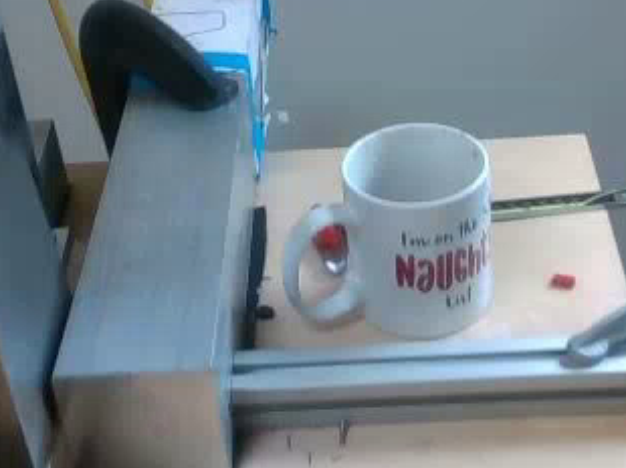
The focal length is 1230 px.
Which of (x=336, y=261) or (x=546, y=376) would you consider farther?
(x=336, y=261)

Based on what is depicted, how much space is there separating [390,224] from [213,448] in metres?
0.145

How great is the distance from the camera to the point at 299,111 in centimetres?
142.8

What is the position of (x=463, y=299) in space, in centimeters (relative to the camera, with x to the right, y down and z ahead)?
(8.3, 3.6, 68.0)

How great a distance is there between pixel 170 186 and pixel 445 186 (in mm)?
156

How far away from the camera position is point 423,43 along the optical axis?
1.366m

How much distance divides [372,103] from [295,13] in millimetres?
145

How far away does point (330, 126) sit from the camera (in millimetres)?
1439

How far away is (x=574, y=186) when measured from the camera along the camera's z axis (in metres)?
0.795

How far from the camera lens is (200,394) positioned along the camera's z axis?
0.584 meters

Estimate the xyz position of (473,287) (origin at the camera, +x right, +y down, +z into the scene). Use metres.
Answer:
(0.089, 0.029, 0.682)

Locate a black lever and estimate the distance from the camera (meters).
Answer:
(150, 55), 0.783 meters

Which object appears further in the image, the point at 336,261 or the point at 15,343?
the point at 336,261

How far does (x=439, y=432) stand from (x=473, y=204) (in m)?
0.119

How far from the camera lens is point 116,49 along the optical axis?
797 millimetres

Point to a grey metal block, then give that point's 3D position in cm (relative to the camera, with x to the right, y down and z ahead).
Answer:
(160, 267), at (-7.9, 1.7, 63.8)

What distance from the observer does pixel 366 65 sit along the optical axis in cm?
138.6

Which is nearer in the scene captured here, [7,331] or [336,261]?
[7,331]

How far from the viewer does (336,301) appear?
69.8 centimetres

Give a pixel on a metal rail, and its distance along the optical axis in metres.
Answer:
(463, 368), 0.631 metres
